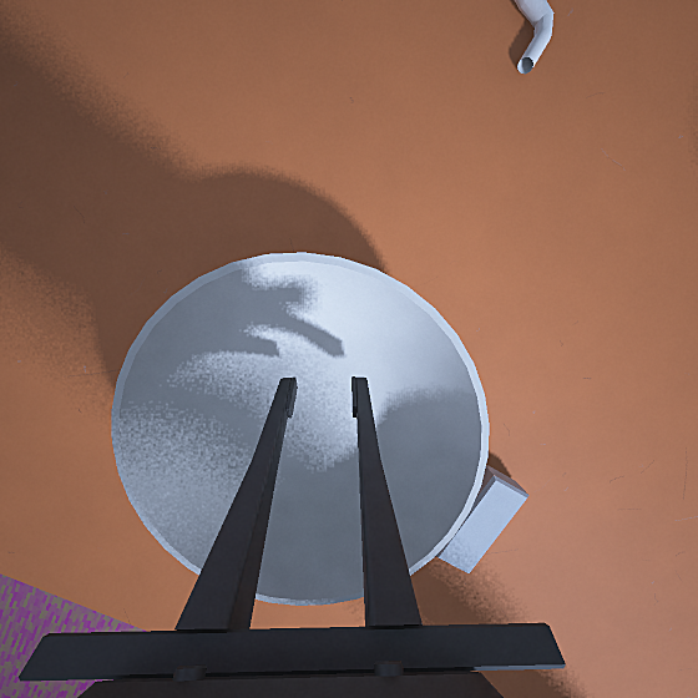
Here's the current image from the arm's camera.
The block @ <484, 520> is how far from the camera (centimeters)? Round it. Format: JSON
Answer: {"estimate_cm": 13}
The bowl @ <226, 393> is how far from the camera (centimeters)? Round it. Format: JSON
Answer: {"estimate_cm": 13}
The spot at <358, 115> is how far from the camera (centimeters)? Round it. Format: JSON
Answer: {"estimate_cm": 11}
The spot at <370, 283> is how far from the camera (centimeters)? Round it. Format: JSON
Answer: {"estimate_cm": 9}
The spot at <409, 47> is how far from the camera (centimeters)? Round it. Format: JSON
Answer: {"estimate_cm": 11}
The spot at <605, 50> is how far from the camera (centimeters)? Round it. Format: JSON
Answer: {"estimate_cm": 11}
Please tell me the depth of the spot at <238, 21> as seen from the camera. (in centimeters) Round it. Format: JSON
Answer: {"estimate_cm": 11}
